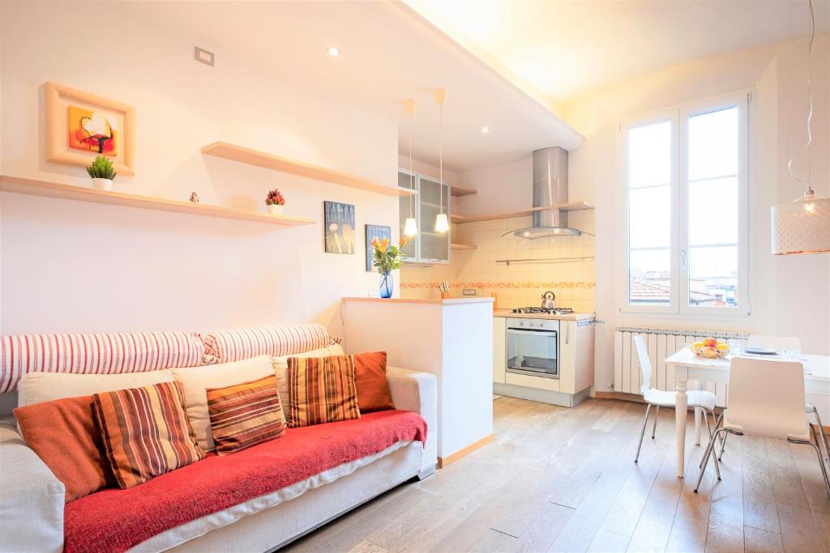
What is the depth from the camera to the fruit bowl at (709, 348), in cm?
269.5
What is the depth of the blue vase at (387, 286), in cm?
328.3
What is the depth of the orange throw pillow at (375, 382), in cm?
266.4
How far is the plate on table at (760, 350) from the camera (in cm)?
267.0
